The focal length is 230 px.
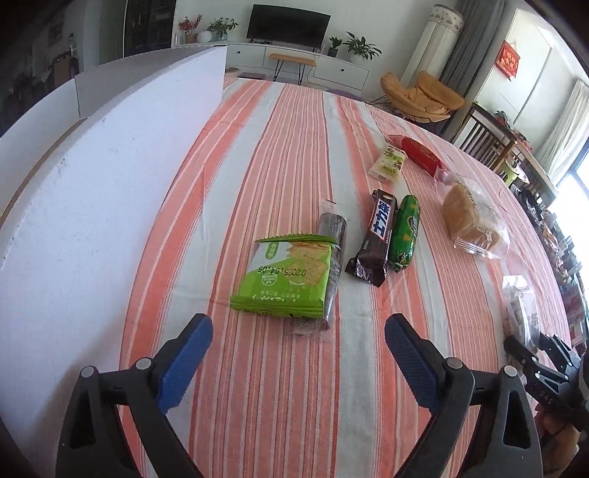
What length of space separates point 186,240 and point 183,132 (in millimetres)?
109

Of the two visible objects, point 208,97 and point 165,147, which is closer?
point 165,147

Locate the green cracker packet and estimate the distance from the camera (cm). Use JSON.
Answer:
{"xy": [284, 272], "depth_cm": 13.2}

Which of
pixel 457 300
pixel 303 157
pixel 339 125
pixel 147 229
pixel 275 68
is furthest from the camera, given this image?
pixel 275 68

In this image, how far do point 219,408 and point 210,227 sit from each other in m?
0.122

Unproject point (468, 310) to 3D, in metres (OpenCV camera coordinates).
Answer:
(0.166, 0.055, 0.170)

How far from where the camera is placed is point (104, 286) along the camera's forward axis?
8.5 centimetres

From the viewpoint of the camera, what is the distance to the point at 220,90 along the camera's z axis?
0.252m

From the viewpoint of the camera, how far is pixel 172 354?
0.071 m

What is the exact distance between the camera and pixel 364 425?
0.105 metres

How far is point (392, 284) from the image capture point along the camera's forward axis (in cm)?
16.6

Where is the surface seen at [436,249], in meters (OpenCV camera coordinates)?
(0.143, -0.004, 0.203)

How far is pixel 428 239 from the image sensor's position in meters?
0.208

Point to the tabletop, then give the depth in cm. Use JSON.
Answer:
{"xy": [280, 368], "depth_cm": 11.7}

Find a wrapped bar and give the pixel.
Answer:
[333, 235]

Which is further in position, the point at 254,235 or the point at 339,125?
the point at 339,125

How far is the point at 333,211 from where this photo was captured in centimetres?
19.5

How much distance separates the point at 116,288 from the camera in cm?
9.7

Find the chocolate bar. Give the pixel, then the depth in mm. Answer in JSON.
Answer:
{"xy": [376, 239], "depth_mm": 165}

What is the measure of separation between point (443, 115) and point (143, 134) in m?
2.038

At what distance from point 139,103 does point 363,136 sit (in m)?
0.309
